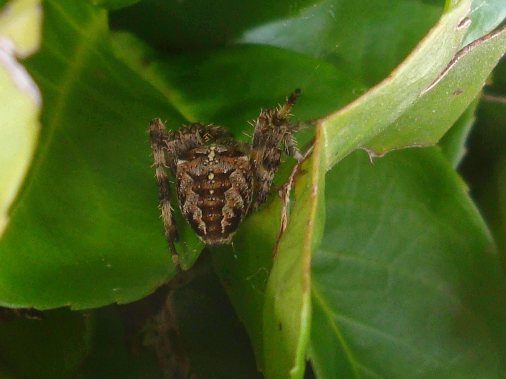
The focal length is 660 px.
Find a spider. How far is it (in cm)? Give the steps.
Location: (219, 171)
Opposite edges: (161, 213), (299, 92)
Apparent span = sqrt((299 - 161)^2 + (213 - 92)^2) = 184 px
Physical span: about 2.2 cm
Depth = focal length * physical span / apparent span = 660 * 2.2 / 184 = 7.9 cm
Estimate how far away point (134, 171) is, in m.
0.073
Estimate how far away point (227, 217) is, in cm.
7.6
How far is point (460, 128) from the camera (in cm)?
8.3
